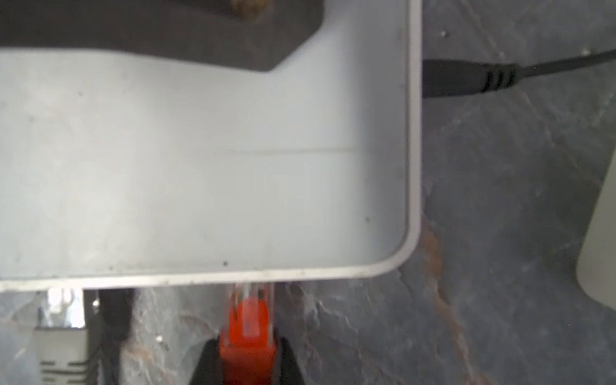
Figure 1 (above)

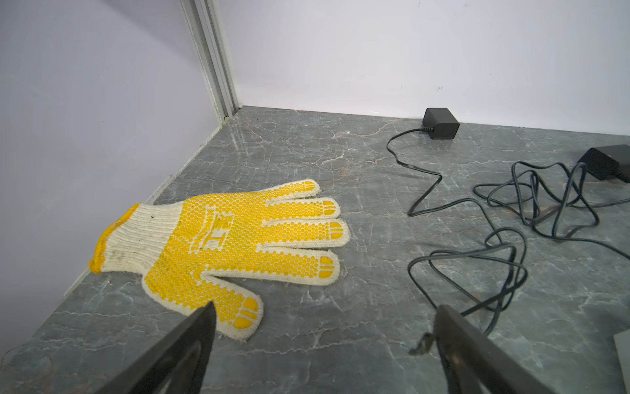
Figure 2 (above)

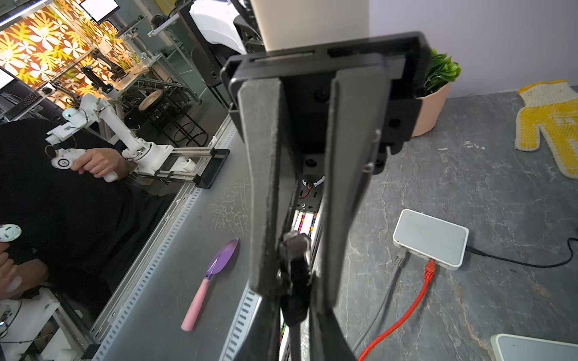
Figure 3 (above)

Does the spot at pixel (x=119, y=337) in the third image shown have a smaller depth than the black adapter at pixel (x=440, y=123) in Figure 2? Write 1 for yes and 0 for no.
0
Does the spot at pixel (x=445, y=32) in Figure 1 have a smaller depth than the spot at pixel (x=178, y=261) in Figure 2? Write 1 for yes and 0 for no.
1
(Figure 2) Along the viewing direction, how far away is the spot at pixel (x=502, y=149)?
around 326 millimetres
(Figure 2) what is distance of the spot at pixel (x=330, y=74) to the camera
around 397 millimetres
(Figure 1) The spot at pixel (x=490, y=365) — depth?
around 122 millimetres
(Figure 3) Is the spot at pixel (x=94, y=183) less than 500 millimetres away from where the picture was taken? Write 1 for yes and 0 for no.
0
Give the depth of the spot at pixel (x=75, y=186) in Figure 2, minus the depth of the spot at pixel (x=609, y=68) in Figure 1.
125 millimetres
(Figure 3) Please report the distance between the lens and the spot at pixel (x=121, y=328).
around 535 millimetres
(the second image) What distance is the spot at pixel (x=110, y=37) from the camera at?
around 253 millimetres
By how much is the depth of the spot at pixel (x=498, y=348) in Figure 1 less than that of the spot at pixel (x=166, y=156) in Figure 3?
782 millimetres
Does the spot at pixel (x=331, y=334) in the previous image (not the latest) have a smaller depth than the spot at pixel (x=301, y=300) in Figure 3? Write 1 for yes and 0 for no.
0
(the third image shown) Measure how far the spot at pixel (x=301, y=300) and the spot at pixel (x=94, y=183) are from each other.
around 1102 millimetres
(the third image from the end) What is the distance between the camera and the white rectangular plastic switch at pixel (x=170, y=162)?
around 73 millimetres
